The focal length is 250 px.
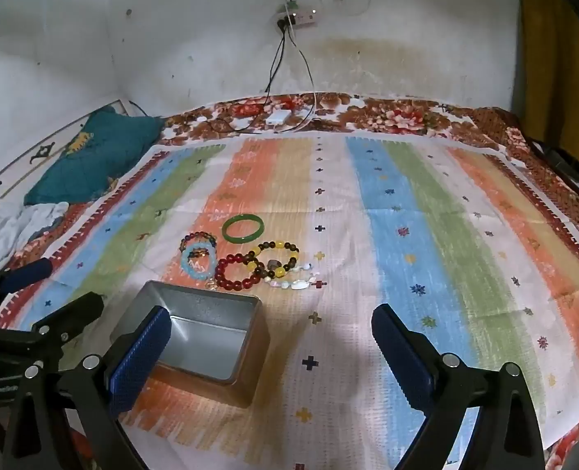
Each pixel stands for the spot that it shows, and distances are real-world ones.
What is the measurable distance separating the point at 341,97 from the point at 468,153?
0.552 metres

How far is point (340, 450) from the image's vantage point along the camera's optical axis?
0.520 feet

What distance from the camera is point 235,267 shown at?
0.358m

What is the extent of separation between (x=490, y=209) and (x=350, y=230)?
0.354m

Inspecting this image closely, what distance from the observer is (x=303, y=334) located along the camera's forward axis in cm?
26.5

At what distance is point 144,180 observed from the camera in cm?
65.5

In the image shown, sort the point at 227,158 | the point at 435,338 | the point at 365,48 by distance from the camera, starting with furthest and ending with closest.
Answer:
the point at 365,48 → the point at 227,158 → the point at 435,338

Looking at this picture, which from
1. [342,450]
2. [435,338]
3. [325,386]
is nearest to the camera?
[342,450]

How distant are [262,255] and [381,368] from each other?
235 mm

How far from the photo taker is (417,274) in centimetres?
32.2

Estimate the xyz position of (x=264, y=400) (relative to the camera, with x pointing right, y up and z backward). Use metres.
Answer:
(-0.022, -0.160, -0.206)

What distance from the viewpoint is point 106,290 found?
32.5 cm

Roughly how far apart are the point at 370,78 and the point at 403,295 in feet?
3.275

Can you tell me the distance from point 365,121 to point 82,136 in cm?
115.9

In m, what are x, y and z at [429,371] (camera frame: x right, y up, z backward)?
(0.045, -0.042, -0.062)

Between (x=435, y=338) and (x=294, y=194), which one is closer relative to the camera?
(x=435, y=338)

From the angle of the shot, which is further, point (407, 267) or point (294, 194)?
point (294, 194)

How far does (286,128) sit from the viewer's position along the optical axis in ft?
2.790

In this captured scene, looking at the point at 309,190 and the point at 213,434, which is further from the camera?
the point at 309,190

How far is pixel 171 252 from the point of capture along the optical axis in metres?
0.394

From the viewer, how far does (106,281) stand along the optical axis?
1.125 ft

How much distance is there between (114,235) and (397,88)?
117.8cm

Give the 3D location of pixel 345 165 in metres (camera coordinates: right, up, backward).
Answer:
(0.138, 0.171, -0.593)
